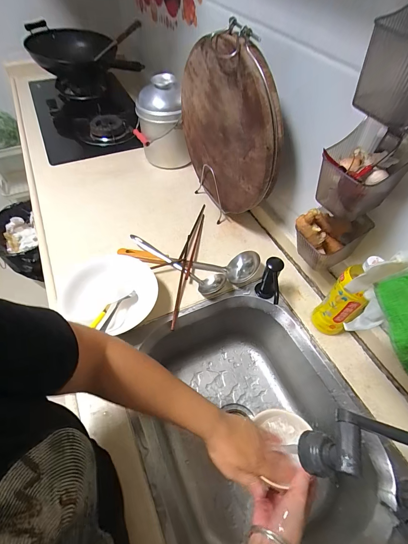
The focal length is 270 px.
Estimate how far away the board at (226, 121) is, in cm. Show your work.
Edges: (214, 32), (248, 211)
Actual size ≈ 44.7 cm
Apparent size = √((248 − 214)² + (211 − 32)²) = 182 px
Depth = focal length × actual size / apparent size = 270 × 44.7 / 182 = 66.3 cm
